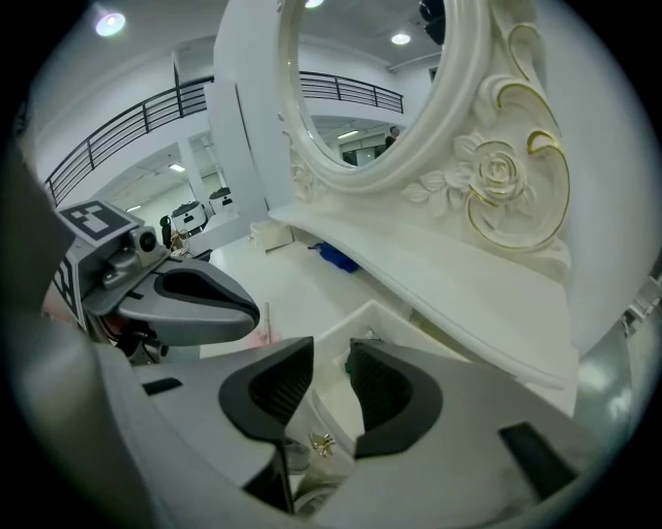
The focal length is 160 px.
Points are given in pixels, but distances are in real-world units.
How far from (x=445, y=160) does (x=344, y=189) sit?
0.209 meters

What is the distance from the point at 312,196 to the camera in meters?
0.481

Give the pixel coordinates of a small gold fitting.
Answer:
(323,444)

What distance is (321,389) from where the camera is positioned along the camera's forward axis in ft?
0.494

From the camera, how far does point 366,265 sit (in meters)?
0.185

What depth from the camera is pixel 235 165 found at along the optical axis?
1.006 metres

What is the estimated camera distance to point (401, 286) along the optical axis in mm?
142

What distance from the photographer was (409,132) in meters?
0.160

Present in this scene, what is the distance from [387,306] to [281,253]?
0.327m

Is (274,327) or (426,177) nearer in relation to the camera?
(426,177)

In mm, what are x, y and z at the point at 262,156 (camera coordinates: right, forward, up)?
(-449, 848, 676)

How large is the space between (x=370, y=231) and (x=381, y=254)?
0.256 feet

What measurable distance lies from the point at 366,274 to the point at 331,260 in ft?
0.297

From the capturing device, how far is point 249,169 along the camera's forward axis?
1.081m

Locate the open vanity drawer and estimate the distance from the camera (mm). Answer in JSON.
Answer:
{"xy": [357, 319], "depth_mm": 171}

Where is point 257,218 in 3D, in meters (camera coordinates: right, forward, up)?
(-0.669, 1.292, 0.383)

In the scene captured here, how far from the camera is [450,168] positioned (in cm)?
15.3

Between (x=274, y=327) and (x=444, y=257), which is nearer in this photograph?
(x=444, y=257)

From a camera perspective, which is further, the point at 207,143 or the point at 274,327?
the point at 207,143
